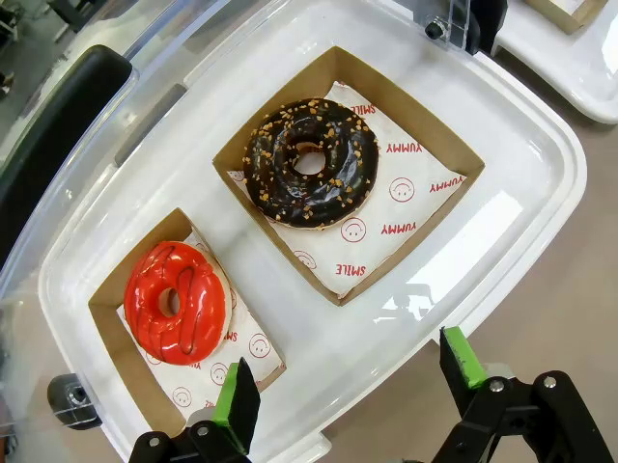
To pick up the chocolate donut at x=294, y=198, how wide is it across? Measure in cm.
8.9 cm
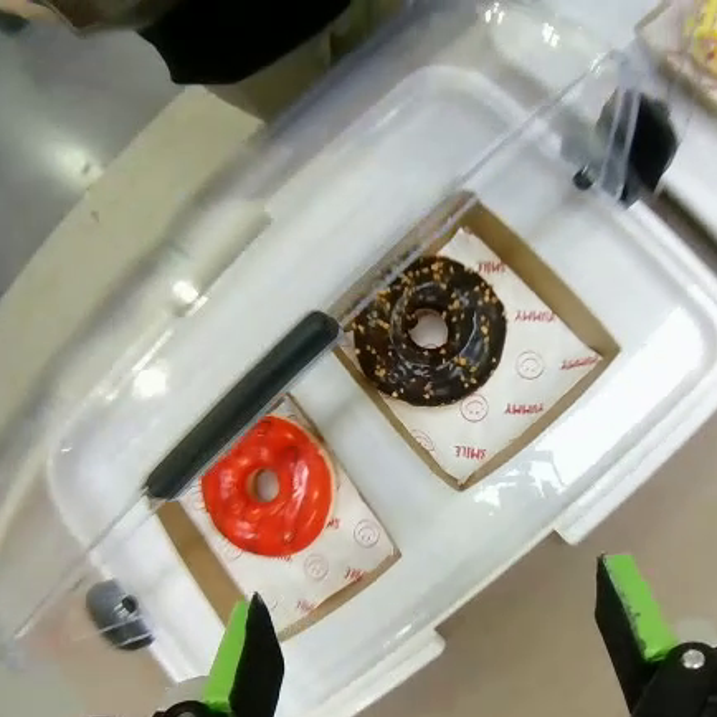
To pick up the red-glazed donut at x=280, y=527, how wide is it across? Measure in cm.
8.0 cm
